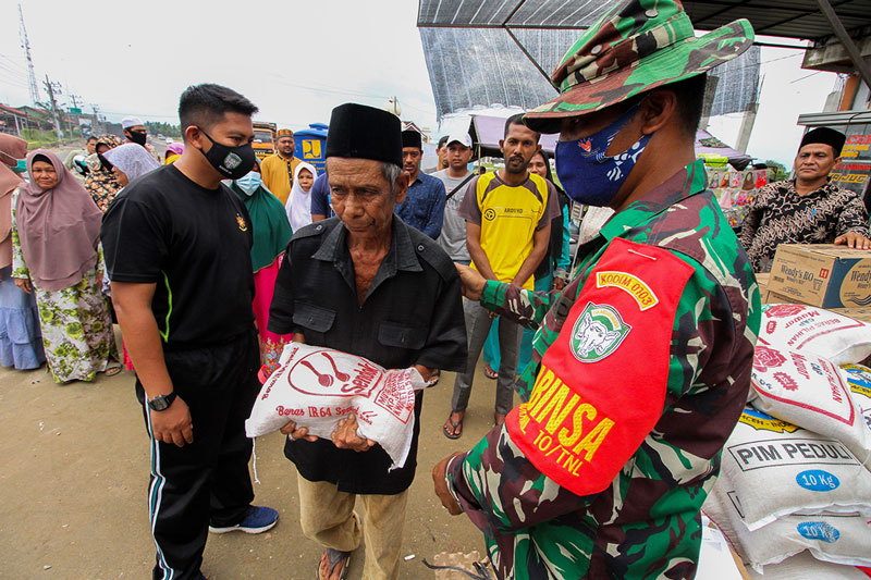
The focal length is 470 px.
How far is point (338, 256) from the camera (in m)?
1.201
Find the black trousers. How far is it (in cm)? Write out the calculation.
Location: (204, 460)
Opposite edges: (175, 578), (230, 341)
Apparent size = √((230 − 175)² + (578 − 341)²) = 243 px
Physical size ≈ 72.0 cm
Depth = focal length × physical size ÷ apparent size = 470 × 72.0 ÷ 243 = 139.3 cm
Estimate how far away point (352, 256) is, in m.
1.236
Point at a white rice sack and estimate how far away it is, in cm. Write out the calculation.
Location: (336, 397)
Opposite edges: (262, 386), (413, 408)
Apparent size = √((413 − 262)² + (408 − 386)²) = 153 px
Physical size ≈ 36.2 cm
Depth = focal length × physical size ÷ apparent size = 470 × 36.2 ÷ 153 = 111.2 cm
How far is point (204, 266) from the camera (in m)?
1.297
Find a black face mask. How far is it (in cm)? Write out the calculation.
Location: (230, 158)
Opposite edges: (200, 149), (252, 167)
Apparent size = √((252 − 200)² + (167 − 149)²) = 55 px
Physical size ≈ 15.7 cm
Depth = focal length × physical size ÷ apparent size = 470 × 15.7 ÷ 55 = 134.2 cm
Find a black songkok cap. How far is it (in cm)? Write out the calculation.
Location: (365, 134)
Opposite edges: (330, 125), (401, 143)
Apparent size = √((401 − 330)² + (143 − 125)²) = 73 px
Physical size ≈ 17.3 cm
Depth = focal length × physical size ÷ apparent size = 470 × 17.3 ÷ 73 = 111.4 cm
